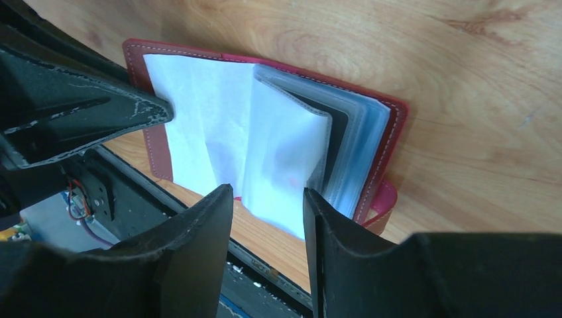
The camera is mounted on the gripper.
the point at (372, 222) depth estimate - 0.138 m
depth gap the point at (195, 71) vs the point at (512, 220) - 0.035 m
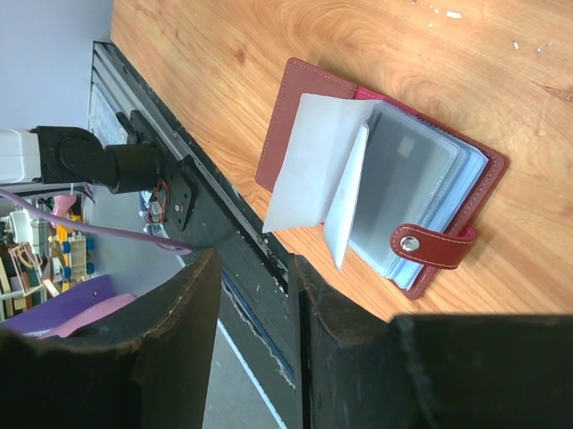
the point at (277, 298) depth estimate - 0.362 m
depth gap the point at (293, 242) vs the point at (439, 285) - 0.097 m
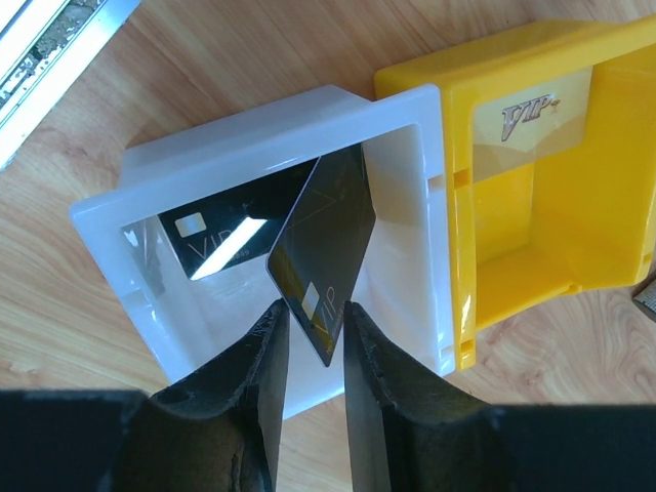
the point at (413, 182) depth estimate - 0.166 m
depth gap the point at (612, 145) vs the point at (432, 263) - 0.037 m
